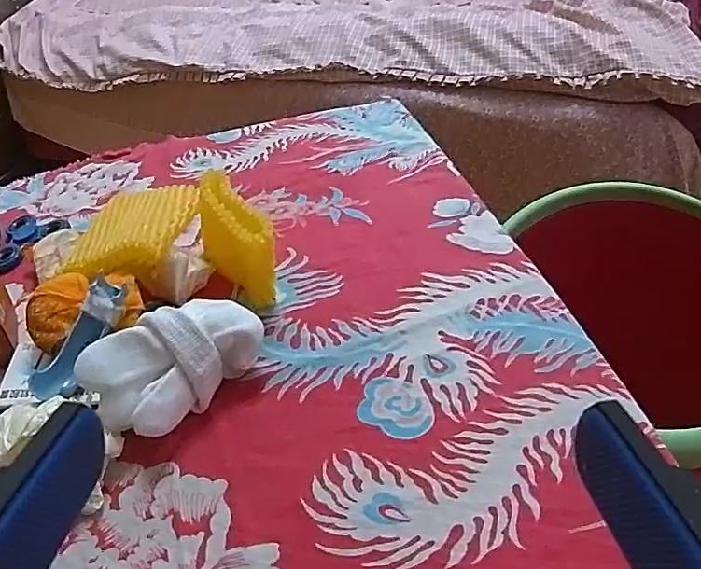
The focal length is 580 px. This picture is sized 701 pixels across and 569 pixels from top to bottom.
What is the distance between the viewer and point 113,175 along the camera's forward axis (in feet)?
1.592

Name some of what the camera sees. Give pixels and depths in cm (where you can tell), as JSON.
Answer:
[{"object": "bed", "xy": [363, 16], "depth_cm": 95.4}, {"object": "small crumpled paper", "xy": [17, 431]}]

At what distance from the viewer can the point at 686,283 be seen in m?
0.405

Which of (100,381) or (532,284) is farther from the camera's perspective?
(532,284)

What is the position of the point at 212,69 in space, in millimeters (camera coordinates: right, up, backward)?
(-269, 416, -1036)

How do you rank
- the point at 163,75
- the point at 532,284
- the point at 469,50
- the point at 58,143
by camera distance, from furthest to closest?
the point at 58,143
the point at 163,75
the point at 469,50
the point at 532,284

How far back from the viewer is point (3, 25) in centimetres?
154.0

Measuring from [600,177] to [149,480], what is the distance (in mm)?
708

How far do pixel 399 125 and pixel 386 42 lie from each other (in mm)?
480

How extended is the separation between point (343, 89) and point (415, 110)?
13.8 cm

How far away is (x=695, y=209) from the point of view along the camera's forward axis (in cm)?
38.1

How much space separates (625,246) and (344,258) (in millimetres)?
235

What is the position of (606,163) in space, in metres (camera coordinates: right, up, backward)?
(0.356, 0.163, -0.727)

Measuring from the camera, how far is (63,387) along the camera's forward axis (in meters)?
0.242

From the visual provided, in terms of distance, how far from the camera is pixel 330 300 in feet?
1.052

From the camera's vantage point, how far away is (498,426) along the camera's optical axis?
0.242 metres

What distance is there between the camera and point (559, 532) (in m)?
0.197

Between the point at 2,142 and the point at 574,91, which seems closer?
the point at 574,91
